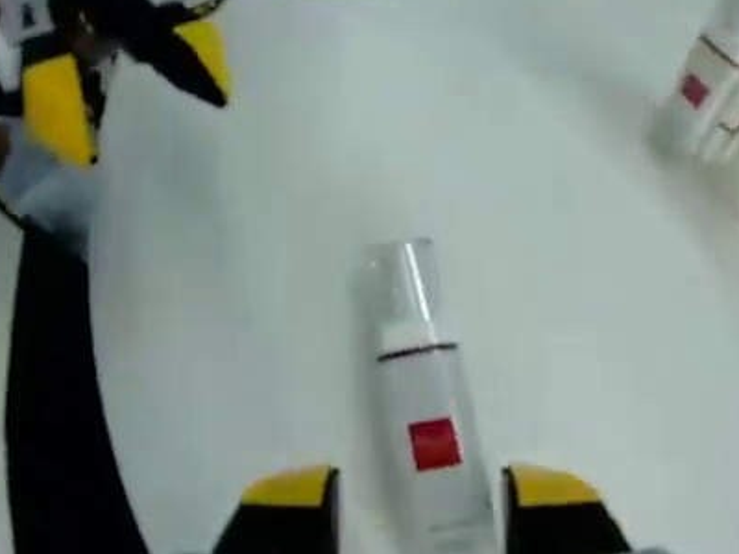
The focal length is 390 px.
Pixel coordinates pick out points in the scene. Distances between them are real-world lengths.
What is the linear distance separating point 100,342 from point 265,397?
0.346 ft

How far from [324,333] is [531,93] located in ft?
0.585

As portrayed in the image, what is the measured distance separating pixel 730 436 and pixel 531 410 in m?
0.104

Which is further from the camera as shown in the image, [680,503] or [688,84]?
[688,84]

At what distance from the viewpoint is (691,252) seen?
0.467 ft

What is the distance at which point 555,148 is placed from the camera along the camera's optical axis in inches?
6.96

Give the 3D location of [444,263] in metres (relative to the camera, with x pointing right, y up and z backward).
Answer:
(0.031, 0.006, -0.158)

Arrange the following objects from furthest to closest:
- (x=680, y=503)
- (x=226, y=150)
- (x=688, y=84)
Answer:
(x=226, y=150)
(x=688, y=84)
(x=680, y=503)

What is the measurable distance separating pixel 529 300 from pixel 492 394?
1.63 inches

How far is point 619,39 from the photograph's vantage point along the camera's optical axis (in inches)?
8.74

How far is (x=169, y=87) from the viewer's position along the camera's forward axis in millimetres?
255

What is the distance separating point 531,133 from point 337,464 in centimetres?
18.3

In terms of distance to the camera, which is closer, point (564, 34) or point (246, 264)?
point (246, 264)

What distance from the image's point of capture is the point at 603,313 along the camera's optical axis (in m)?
0.138

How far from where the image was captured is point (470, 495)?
3.76 inches

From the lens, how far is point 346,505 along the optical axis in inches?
4.86

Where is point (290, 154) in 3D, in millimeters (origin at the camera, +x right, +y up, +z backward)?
(-43, 65, -196)

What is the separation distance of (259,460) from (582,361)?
0.133 meters

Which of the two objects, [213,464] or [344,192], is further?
[344,192]

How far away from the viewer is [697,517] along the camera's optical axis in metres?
0.093

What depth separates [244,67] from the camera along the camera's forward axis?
0.245 m

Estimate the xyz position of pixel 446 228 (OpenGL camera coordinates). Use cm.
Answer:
(3.3, 2.1, -16.5)

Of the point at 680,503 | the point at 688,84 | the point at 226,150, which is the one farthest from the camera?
the point at 226,150
